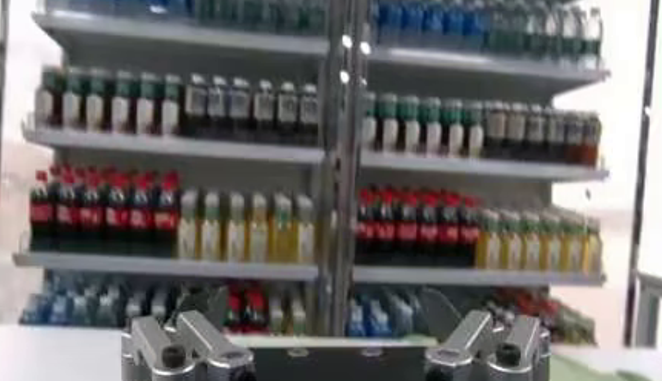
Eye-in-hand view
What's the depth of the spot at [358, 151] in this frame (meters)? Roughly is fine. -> I'd estimate 1.51 m.
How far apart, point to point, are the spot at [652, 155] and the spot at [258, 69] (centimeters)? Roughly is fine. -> The distance is about 193 cm.
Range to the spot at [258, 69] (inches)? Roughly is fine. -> Close to 70 in.
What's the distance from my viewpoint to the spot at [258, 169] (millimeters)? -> Close to 1848 mm.
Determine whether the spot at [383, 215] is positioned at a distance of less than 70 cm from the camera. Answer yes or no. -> No.
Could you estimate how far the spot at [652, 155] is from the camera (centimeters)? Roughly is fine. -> About 249 cm from the camera.
